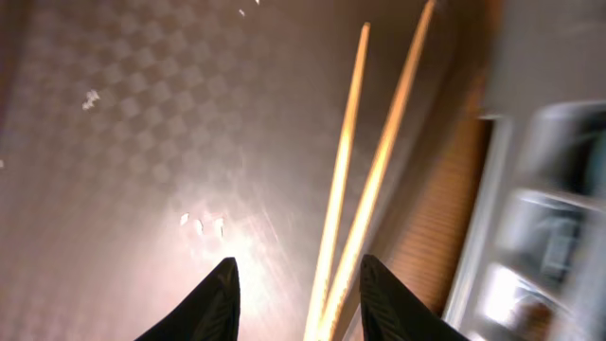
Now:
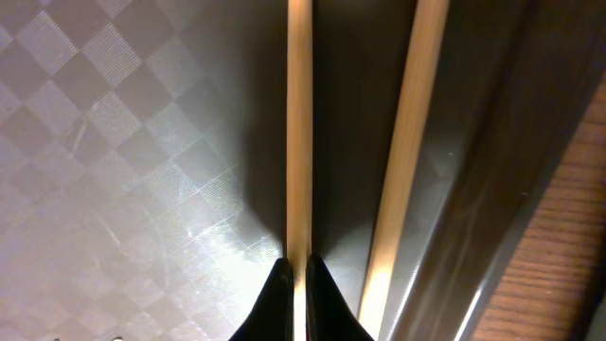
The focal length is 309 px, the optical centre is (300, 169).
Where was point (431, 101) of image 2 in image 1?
[401, 121]
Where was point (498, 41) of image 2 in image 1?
[429, 103]
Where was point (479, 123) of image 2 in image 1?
[420, 134]
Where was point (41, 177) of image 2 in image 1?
[221, 122]
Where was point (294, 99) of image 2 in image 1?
[347, 109]
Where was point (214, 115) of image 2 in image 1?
[311, 109]
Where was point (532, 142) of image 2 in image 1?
[441, 147]
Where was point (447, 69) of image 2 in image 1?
[409, 110]
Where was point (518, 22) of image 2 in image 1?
[437, 97]
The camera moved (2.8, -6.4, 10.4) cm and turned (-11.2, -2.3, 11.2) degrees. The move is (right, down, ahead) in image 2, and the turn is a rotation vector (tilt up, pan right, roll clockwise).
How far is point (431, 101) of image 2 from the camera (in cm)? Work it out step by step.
Same point in image 1: (401, 121)
Lens distortion: small
With the camera's turn undone = (401, 121) rotated by (11.2, 2.3, -11.2) degrees = (403, 34)
Parallax in y = 34 - 101 = -67 px
Pixels from centre = 34 - 169 = -135 px
Depth = (focal length * move down - pixels from centre * move ahead) / parallax = (309 * (-6.4) - (-135) * 10.4) / (-67) = (-1977.6 - (-1404)) / (-67) = -573.6 / (-67) = 8.6 cm
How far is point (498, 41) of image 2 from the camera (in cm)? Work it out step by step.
Same point in image 1: (429, 103)
Lens distortion: small
With the camera's turn undone = (429, 103) rotated by (11.2, 2.3, -11.2) degrees = (431, 7)
Parallax in x = 431 - 498 = -67 px
Pixels from centre = 431 - 300 = 131 px
Depth = (focal length * move right - pixels from centre * move ahead) / parallax = (309 * 2.8 - 131 * 10.4) / (-67) = (865.2 - 1362.4) / (-67) = -497.2 / (-67) = 7.4 cm
